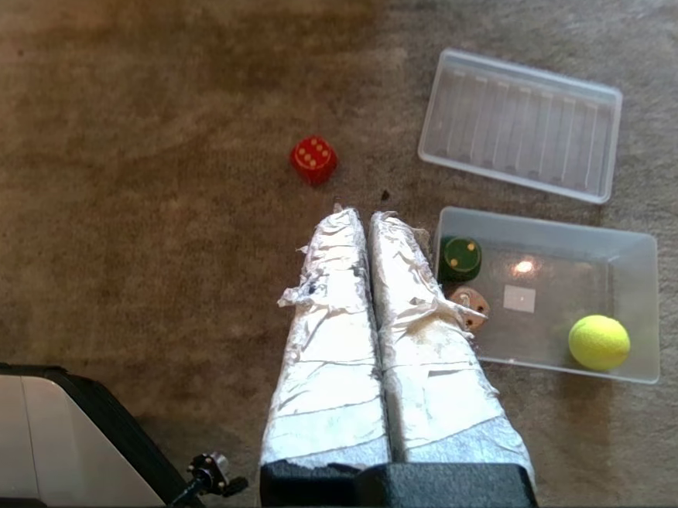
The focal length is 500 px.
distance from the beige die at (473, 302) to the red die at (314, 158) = 27.5 cm
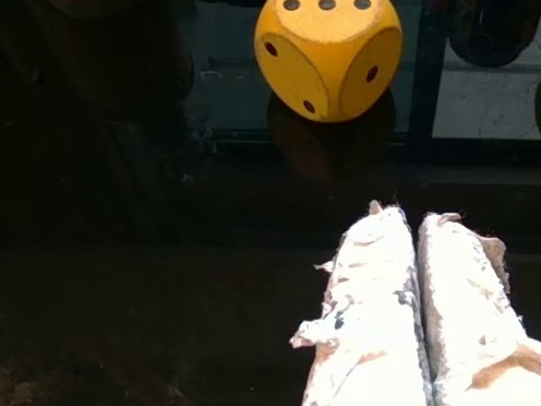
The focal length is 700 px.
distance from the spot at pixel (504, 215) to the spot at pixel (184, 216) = 14.1 cm
